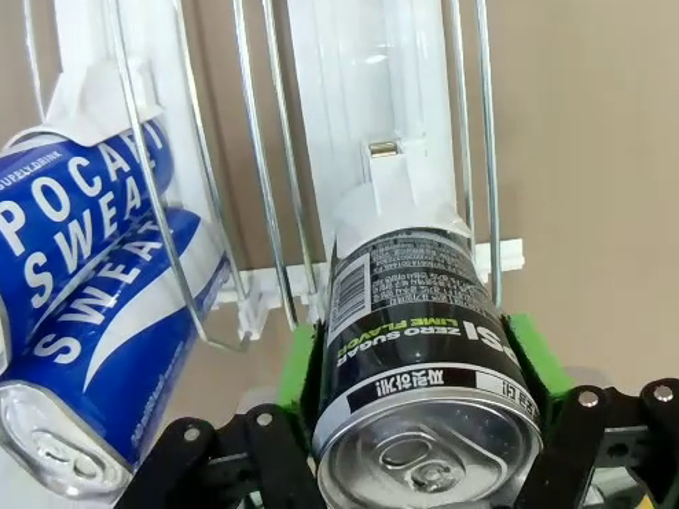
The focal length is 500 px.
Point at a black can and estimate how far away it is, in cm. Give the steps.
Position in the image: (415, 304)
Opposite edges: (322, 367), (521, 367)
Size in the image = 521 - 322 = 199 px
True size ≈ 4.9 cm
Distance from the camera = focal length × true size / size in the image = 500 × 4.9 / 199 = 12.3 cm
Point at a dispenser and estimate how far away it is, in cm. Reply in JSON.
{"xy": [369, 55], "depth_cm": 20.7}
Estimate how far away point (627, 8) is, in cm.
21.1
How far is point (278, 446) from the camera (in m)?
0.092
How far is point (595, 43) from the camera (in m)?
0.216
